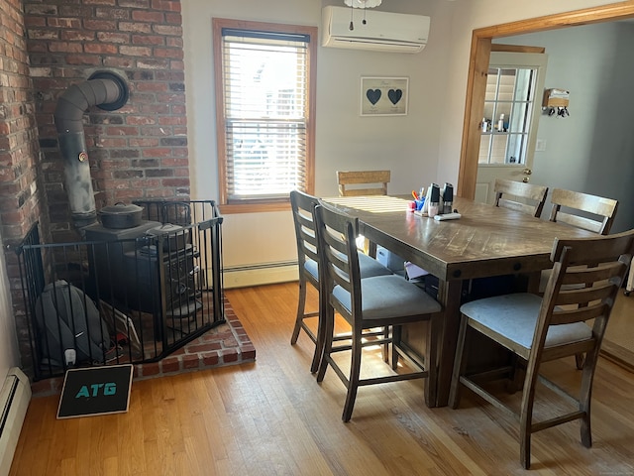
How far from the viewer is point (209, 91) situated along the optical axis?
3508 millimetres

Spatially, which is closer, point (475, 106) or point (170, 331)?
point (170, 331)

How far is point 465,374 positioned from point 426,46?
2844 millimetres

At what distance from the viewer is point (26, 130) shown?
2564 millimetres

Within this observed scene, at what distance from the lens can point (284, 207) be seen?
3.93 metres

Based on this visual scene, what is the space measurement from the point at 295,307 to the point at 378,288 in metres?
1.31

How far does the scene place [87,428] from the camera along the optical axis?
2.15m

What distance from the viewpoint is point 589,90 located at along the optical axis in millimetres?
4805

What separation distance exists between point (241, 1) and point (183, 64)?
697 millimetres

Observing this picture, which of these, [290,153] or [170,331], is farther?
[290,153]

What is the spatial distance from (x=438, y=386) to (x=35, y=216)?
2262 millimetres

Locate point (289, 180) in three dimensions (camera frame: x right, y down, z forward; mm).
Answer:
(-222, -463, 3957)

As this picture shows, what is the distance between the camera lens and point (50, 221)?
9.83ft

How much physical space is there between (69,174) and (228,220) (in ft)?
4.27

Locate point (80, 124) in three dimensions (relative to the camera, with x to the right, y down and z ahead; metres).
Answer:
(-1.32, -0.63, 2.72)

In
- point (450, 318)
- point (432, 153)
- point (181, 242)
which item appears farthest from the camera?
point (432, 153)

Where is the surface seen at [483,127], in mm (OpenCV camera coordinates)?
(1440, -953, 4195)

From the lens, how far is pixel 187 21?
11.0 ft

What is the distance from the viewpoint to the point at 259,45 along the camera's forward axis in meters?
3.59

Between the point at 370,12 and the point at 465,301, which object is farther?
the point at 370,12

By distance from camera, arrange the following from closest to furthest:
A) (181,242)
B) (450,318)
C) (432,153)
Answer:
1. (450,318)
2. (181,242)
3. (432,153)

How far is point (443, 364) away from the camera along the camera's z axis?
2.30 m

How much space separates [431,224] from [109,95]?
200cm
